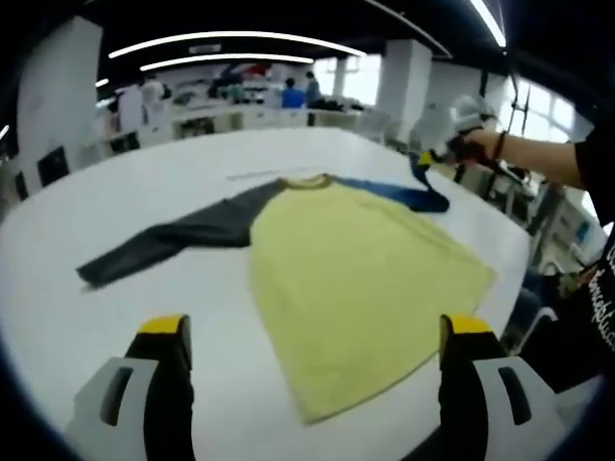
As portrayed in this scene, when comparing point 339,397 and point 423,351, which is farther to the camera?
point 423,351

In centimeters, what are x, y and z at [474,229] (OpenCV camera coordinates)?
(38.6, 0.0, 38.6)

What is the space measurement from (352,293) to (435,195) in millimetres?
412

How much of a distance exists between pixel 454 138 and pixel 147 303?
561 millimetres

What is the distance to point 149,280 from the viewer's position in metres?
0.22

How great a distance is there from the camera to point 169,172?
0.51 metres

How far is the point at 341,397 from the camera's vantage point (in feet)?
0.47

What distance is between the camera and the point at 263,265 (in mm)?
265

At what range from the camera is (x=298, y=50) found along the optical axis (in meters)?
4.54

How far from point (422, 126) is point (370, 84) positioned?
173.1cm

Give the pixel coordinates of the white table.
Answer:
[72, 322]

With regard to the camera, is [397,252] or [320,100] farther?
[320,100]

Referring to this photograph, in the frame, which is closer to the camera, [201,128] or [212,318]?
[212,318]

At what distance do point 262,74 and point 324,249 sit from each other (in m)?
6.46

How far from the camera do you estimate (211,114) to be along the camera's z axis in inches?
75.70

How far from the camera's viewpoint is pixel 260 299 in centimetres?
22.5

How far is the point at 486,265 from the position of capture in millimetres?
289

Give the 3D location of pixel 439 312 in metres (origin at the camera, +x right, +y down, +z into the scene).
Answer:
(0.163, 0.103, 0.216)
